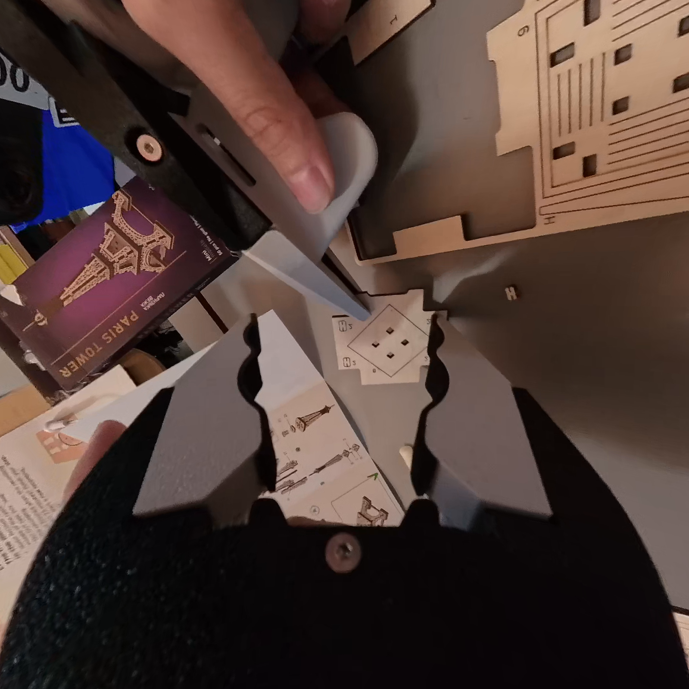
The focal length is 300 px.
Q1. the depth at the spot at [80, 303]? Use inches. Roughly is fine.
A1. It's 9 in away.

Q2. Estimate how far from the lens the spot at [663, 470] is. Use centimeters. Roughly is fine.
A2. Approximately 12 cm.

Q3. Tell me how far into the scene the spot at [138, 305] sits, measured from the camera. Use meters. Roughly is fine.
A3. I'd say 0.24 m.

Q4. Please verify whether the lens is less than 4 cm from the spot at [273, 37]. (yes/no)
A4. no

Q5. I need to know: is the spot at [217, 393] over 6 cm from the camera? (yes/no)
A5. yes

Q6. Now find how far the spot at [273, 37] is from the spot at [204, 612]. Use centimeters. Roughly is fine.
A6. About 15 cm, straight-line.

